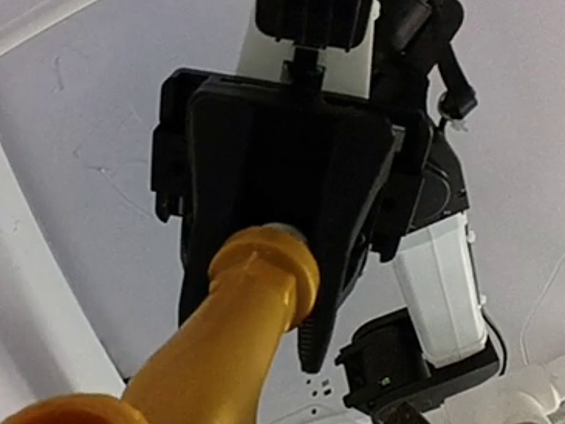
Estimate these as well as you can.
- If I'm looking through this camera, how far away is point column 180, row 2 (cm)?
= 61.5
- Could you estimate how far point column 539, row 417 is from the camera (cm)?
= 24.3
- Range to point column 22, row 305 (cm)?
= 57.6
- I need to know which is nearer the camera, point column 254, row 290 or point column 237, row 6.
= point column 254, row 290
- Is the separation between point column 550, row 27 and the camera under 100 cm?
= Yes
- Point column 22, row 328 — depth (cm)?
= 56.1
